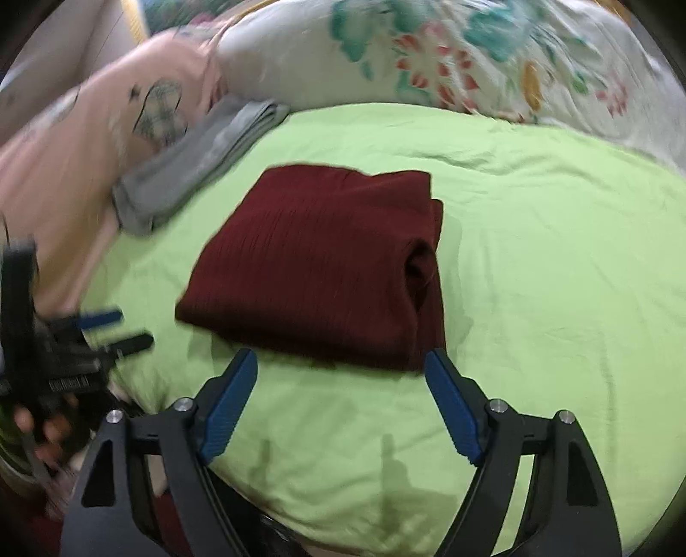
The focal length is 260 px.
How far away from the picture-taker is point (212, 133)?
0.564m

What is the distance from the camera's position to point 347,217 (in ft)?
0.753

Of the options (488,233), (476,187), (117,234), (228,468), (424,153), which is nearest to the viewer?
(228,468)

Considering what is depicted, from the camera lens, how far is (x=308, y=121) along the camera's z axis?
55.2 cm

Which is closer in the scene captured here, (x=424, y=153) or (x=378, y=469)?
(x=378, y=469)

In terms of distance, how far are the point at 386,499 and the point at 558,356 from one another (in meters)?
0.171

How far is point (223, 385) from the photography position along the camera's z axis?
0.285 ft

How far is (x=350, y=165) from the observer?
1.349 feet

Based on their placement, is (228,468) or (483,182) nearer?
(228,468)

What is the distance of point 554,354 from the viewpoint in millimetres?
154

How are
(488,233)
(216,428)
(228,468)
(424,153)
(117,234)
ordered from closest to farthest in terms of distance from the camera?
(216,428), (228,468), (488,233), (424,153), (117,234)

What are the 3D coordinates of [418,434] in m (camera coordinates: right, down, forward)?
(0.057, 0.111, 0.163)

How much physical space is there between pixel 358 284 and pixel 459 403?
124 mm

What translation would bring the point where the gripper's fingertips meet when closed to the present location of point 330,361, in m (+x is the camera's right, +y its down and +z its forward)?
(-0.009, 0.029, 0.081)

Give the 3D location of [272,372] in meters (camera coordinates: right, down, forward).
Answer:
(-0.059, 0.078, 0.214)

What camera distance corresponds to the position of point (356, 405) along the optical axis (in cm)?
18.7

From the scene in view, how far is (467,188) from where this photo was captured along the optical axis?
334mm

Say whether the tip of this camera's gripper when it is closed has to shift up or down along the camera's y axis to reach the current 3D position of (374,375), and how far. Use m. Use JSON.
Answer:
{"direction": "down", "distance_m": 0.038}

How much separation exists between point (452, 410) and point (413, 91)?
2.057 feet

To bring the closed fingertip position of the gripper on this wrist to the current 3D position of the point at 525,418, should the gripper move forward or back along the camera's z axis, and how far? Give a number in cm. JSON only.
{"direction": "back", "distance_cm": 6.4}

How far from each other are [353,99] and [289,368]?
616 mm

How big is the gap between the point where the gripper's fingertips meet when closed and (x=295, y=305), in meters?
0.069

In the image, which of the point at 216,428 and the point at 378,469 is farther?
the point at 378,469

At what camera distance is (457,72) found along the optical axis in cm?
38.6

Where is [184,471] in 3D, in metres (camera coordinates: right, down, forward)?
(-0.040, 0.049, 0.046)

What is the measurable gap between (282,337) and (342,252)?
3.41 inches

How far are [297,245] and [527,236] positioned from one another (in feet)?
0.836
